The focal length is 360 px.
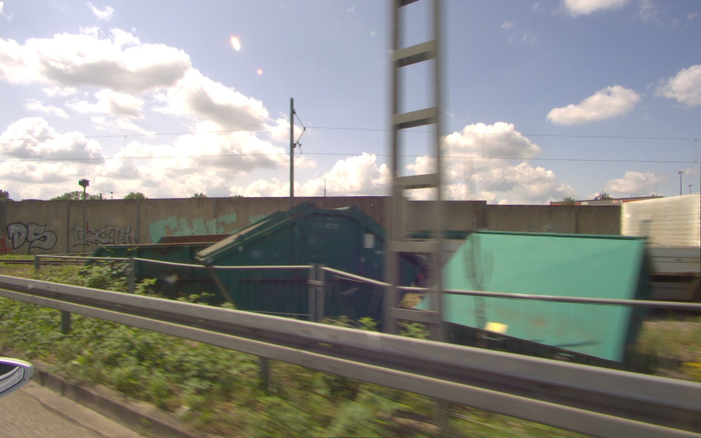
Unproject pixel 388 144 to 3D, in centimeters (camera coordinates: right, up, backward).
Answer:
(22, 47, -216)

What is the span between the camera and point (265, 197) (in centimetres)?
2407

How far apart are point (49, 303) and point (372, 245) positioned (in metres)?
4.28

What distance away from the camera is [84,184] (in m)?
23.1

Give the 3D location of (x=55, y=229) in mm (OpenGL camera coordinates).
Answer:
(-22327, -263, -27112)

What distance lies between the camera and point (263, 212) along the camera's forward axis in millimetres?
24050

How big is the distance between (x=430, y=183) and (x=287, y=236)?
10.5 ft

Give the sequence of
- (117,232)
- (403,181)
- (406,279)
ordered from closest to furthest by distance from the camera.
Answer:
(403,181)
(406,279)
(117,232)

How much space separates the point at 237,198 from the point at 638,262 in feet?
77.1

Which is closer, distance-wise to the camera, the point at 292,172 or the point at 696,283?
the point at 696,283

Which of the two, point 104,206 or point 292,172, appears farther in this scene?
point 104,206

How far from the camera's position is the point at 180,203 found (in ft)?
82.0

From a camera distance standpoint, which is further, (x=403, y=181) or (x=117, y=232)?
(x=117, y=232)

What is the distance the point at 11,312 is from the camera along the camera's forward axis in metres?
5.43

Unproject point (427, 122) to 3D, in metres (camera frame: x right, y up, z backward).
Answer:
(0.46, 0.59, -2.15)

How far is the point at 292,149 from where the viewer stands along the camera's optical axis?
53.3 ft

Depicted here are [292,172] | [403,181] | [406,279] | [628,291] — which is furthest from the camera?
[292,172]

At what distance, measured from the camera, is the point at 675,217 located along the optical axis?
322 inches

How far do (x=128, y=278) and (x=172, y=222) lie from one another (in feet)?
66.8

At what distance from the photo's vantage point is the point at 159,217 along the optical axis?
2529 cm

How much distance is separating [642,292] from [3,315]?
26.4ft

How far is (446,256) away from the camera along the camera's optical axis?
212 cm

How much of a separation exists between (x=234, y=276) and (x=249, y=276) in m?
0.19
